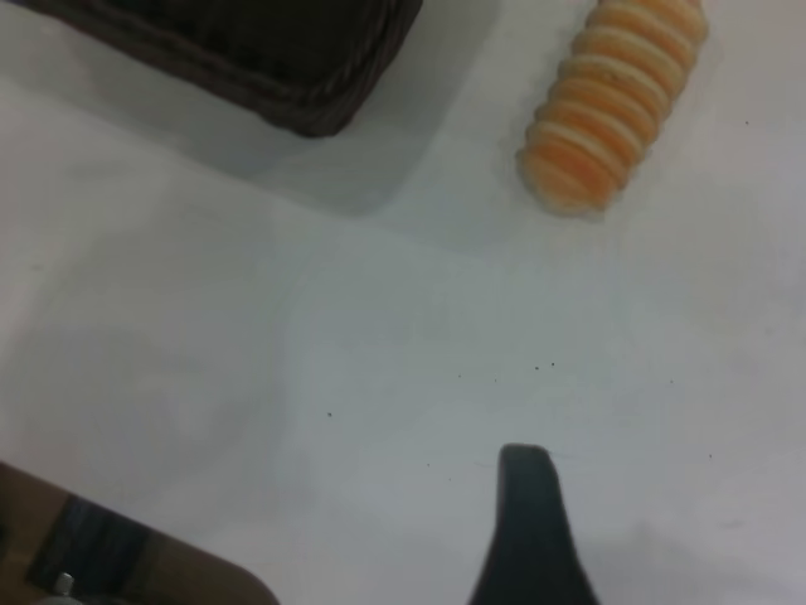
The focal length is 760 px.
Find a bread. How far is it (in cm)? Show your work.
Location: (613, 101)
Endpoints: (559, 70), (663, 125)
Size in the image = √((663 − 559)² + (125 − 70)²) = 118 px
True size ≈ 6.3 cm
Distance = focal length × true size ÷ size in the image = 760 × 6.3 ÷ 118 = 40.6 cm
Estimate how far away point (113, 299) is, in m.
0.436
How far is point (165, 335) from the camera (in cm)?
42.7
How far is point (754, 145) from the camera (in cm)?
43.0
